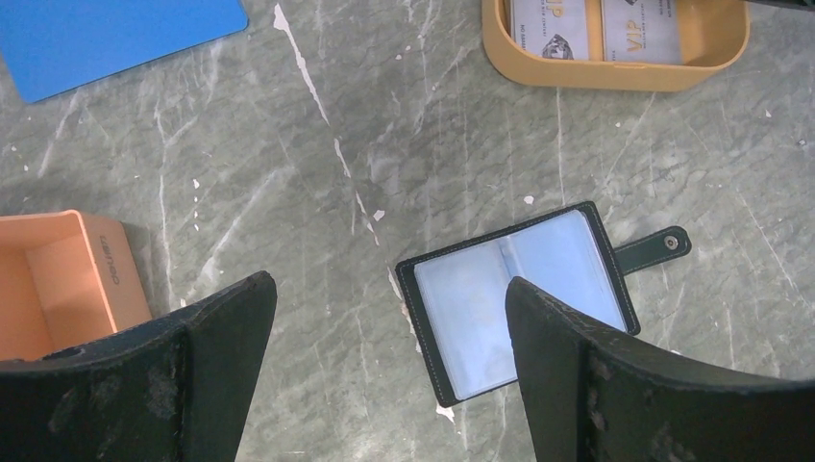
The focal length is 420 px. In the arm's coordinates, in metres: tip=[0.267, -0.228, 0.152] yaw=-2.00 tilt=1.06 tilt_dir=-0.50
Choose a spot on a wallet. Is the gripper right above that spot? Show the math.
Wallet: at (555, 250)
Where the gripper would land: (372, 292)
Offset right in the picture ≈ 0.131 m
Offset up in the picture ≈ 0.031 m
Picture right, in the arm's axes = (cos(yaw), sin(yaw)) = (cos(-2.00), sin(-2.00)) = (-0.416, -0.909)
Picture up, in the arm's axes = (-sin(yaw), cos(yaw)) = (0.909, -0.416)
Move = offset right · picture right + offset up · picture up = 0.131 · (-0.416, -0.909) + 0.031 · (0.909, -0.416) = (-0.026, -0.132) m
Target = tip + move = (0.267, -0.228) + (-0.026, -0.132) = (0.241, -0.360) m
Distance to move = √((-0.026)² + (-0.132)²) = 0.135 m
Lined up (within 0.02 m)? 0.135 ≥ 0.02, so no
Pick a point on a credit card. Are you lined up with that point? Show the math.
Credit card: at (550, 33)
Where the gripper would land: (372, 292)
Offset right in the picture ≈ 0.122 m
Offset up in the picture ≈ 0.186 m
Picture right, in the arm's axes = (cos(yaw), sin(yaw)) = (cos(-2.00), sin(-2.00)) = (-0.416, -0.909)
Picture up, in the arm's axes = (-sin(yaw), cos(yaw)) = (0.909, -0.416)
Move = offset right · picture right + offset up · picture up = 0.122 · (-0.416, -0.909) + 0.186 · (0.909, -0.416) = (0.118, -0.188) m
Target = tip + move = (0.267, -0.228) + (0.118, -0.188) = (0.385, -0.416) m
Distance to move = √(0.118² + (-0.188)²) = 0.222 m
Lined up (within 0.02 m)? 0.222 ≥ 0.02, so no
